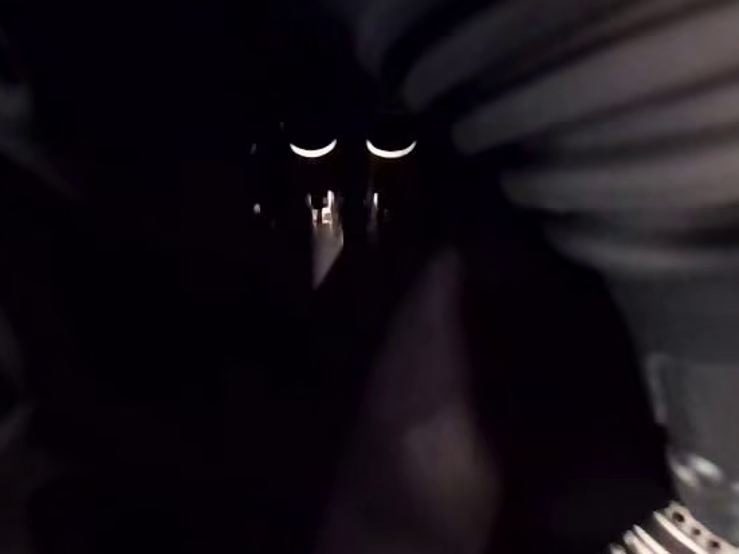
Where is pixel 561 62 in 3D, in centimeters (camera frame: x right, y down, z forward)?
(1.8, -2.0, 4.2)

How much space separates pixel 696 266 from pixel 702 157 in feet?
0.04

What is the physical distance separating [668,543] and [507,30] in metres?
0.09

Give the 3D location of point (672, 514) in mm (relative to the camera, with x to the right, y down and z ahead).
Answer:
(55, 43, 75)

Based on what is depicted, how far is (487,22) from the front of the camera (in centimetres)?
4.2

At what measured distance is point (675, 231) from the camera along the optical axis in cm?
4.5

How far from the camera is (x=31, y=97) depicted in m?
0.07

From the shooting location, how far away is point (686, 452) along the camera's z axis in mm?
60

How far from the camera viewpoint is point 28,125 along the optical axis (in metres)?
0.07

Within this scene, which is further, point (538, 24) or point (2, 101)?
point (2, 101)

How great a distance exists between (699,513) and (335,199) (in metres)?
0.08

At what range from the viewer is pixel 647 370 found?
5.9 cm

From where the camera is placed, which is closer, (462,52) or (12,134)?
(462,52)

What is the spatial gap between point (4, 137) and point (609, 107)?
8.8 cm

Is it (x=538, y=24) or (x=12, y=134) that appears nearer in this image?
(x=538, y=24)

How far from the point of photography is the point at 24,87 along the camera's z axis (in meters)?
0.07

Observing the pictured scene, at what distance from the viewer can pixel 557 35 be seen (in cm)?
4.0

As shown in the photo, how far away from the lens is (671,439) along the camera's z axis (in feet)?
0.20

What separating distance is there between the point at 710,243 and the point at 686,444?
0.03 meters

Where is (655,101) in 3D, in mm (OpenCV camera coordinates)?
(26, -16, 40)
